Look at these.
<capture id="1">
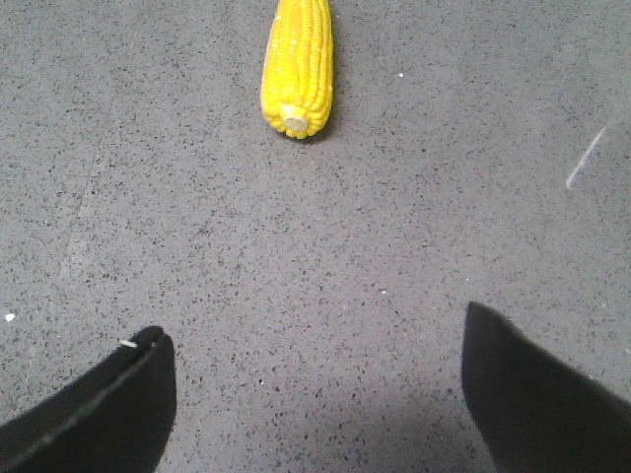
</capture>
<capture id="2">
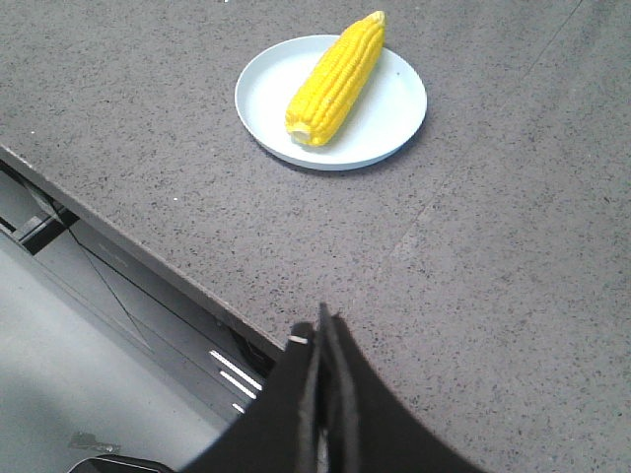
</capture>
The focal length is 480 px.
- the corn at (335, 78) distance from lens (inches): 17.2
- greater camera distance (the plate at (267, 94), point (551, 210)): plate at (267, 94)
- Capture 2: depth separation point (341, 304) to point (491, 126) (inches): 4.5
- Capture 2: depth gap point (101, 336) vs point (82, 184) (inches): 28.3
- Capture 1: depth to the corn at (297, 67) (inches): 13.3
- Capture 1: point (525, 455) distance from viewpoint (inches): 3.5
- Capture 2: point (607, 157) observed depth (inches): 18.1
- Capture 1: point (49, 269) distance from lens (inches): 11.9
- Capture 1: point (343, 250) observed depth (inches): 12.4
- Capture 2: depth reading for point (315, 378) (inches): 3.4
